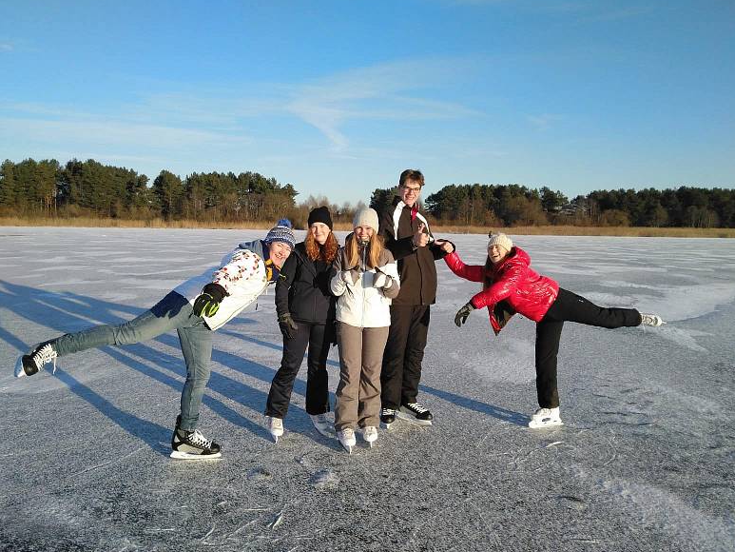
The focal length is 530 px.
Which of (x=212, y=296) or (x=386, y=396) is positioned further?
(x=386, y=396)

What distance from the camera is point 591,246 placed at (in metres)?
27.2

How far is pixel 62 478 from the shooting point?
2808 mm

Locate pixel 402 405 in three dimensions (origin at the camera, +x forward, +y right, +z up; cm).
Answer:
(393, 26, -97)

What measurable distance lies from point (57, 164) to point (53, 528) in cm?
7278

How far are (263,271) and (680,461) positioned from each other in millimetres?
2755

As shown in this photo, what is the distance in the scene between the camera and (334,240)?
360cm

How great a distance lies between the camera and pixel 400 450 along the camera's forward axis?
10.9 ft

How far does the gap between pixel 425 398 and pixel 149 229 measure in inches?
1567

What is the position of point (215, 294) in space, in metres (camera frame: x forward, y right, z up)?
(2.91, -0.84, -0.10)

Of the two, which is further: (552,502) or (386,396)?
(386,396)

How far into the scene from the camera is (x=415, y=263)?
12.3 ft

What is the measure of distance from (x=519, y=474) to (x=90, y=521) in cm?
219

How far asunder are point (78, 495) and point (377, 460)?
5.26ft

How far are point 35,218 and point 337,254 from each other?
48080 mm

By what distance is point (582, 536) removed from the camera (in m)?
2.37

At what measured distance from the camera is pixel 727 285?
11668mm

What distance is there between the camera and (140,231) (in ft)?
117

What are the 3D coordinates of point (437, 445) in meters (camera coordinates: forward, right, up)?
(3.36, 0.45, -1.08)

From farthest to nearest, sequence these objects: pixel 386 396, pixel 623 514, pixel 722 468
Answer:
pixel 386 396
pixel 722 468
pixel 623 514

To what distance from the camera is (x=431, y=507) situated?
8.48 feet

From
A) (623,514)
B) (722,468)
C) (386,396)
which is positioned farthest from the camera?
(386,396)

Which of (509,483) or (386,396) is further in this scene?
(386,396)
